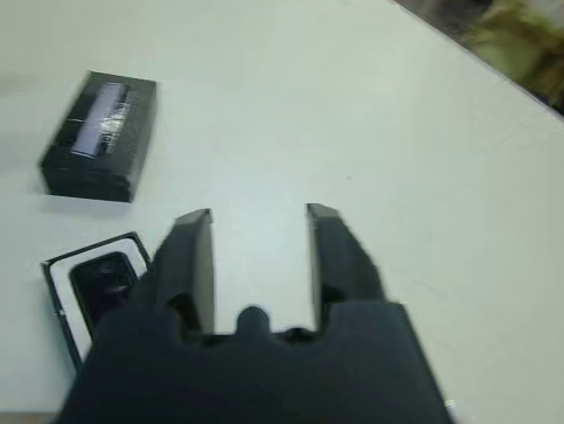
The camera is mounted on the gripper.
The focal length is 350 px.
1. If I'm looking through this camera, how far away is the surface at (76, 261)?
It's about 6.8 inches away.
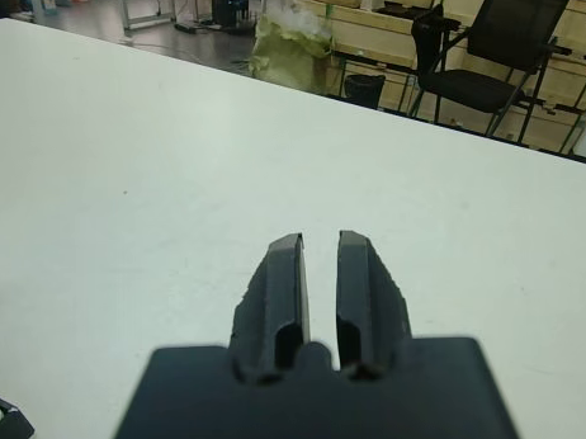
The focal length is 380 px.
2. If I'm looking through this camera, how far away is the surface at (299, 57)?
It's about 100.2 inches away.
